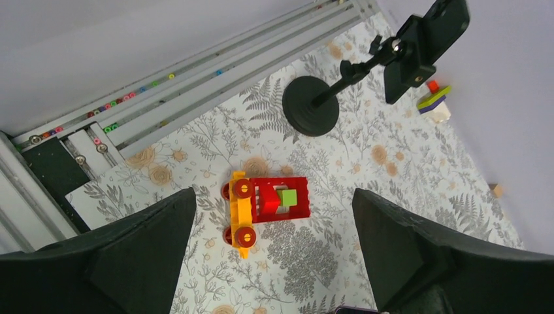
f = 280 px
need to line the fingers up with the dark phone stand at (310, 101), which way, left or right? right
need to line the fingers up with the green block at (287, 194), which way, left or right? right
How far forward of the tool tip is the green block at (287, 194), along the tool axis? 156 mm
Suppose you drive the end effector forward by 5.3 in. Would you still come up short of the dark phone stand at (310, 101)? yes
